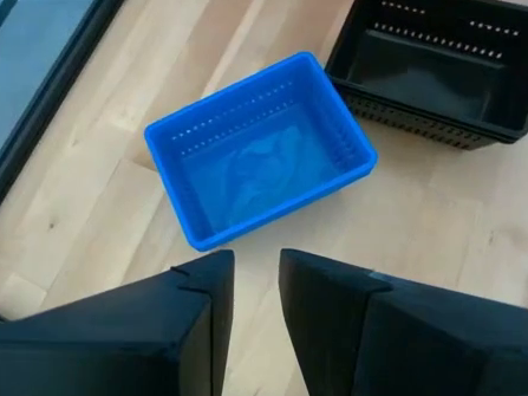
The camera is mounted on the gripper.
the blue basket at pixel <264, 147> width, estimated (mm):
154
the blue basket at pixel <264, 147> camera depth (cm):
36.8
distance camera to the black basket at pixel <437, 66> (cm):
37.1
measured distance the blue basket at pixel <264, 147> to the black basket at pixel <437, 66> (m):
0.189
